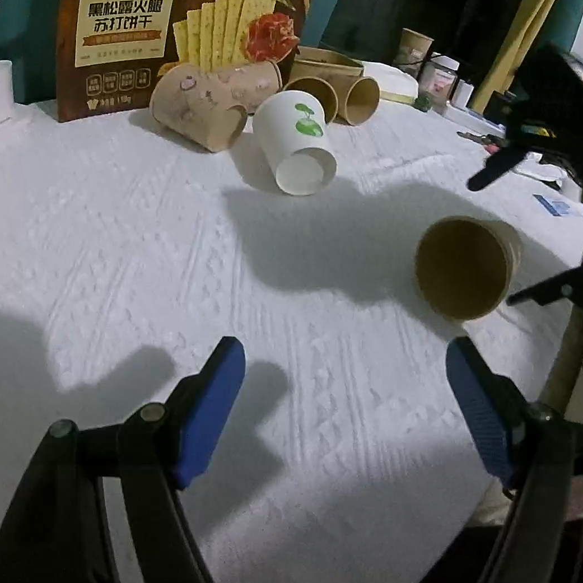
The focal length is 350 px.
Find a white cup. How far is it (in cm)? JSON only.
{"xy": [290, 121], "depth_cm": 27.9}
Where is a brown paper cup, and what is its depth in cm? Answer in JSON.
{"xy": [315, 85], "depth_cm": 37.9}
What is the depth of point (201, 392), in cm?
8.2
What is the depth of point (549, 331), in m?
0.270
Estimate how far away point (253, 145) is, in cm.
34.8
